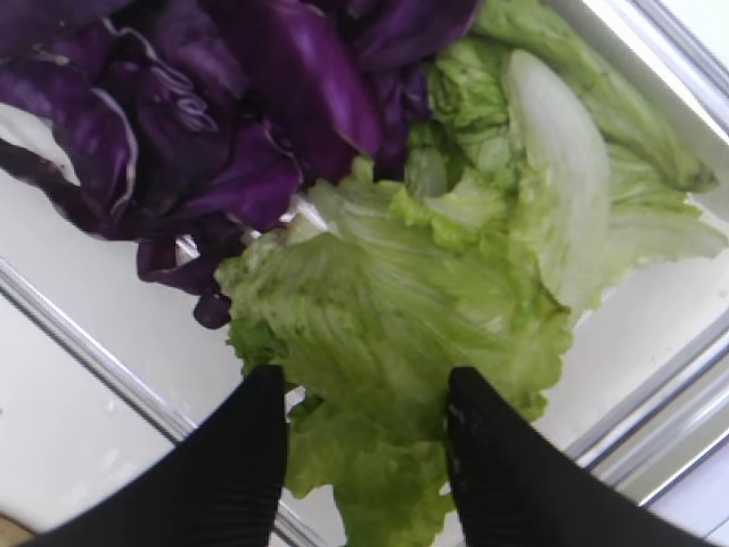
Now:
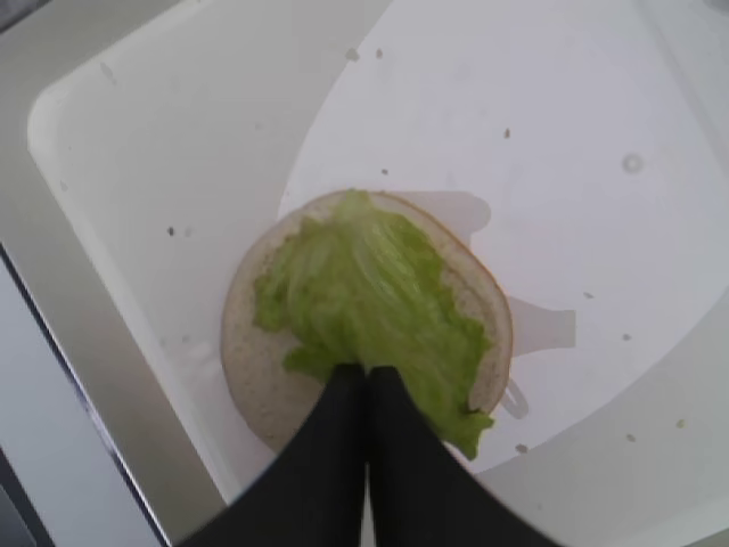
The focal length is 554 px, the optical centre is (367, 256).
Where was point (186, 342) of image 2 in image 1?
out of view
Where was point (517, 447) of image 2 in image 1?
out of view
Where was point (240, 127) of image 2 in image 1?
out of view
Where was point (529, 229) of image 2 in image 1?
[56, 484]
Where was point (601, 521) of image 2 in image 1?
out of view
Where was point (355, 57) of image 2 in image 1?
out of view
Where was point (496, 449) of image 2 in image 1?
out of view
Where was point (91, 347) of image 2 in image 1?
out of view
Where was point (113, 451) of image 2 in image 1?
out of view
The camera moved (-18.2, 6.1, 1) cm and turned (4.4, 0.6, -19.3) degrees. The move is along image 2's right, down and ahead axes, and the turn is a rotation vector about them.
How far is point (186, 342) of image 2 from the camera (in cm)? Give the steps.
In image 1: out of view, so can't triangulate
Estimated depth ≈ 19.3 cm
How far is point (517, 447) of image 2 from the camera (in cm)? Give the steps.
In image 1: out of view, so can't triangulate
Estimated depth ≈ 18.2 cm
